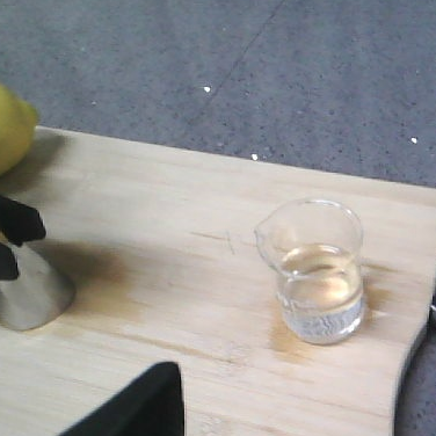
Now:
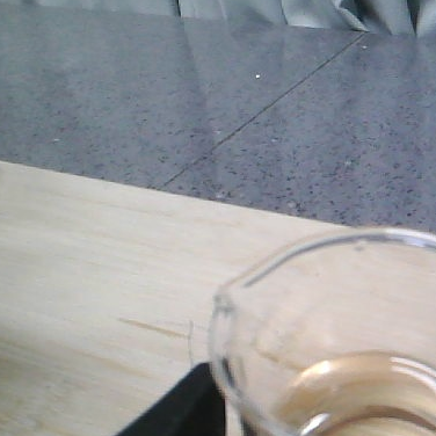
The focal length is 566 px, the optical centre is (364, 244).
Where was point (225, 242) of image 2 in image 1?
[234, 184]
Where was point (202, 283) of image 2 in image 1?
[227, 210]
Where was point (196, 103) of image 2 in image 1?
[184, 61]
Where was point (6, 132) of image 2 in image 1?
[54, 98]
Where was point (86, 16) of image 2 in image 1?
out of view
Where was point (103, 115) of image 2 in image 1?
[119, 77]
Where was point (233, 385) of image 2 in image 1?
[263, 261]
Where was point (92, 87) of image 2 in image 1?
[99, 48]
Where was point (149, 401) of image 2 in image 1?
[217, 270]
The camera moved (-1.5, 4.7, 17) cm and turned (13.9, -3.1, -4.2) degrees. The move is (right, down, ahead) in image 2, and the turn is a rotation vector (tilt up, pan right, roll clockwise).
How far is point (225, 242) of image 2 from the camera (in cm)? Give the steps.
Match in image 1: (234, 184)
Lens distortion: small
Without the rotation = (234, 184) rotated by (-13.9, 3.1, 4.2) degrees = (265, 314)
Parallax in y = 314 − 242 = 72 px
Pixels from centre = 314 − 244 = 70 px
Depth = (focal length × move down − pixels from centre × move ahead) / parallax = (566 × 4.7 − 70 × 17) / 72 = (2660.2 − 1190) / 72 = 1470.2 / 72 = 20.4 cm
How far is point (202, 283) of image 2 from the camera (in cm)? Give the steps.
Match in image 1: (227, 210)
Lens distortion: small
Without the rotation = (227, 210) rotated by (-13.9, 3.1, 4.2) degrees = (255, 339)
Parallax in y = 339 − 283 = 56 px
Pixels from centre = 339 − 244 = 95 px
Depth = (focal length × move down − pixels from centre × move ahead) / parallax = (566 × 4.7 − 95 × 17) / 56 = (2660.2 − 1615) / 56 = 1045.2 / 56 = 18.7 cm
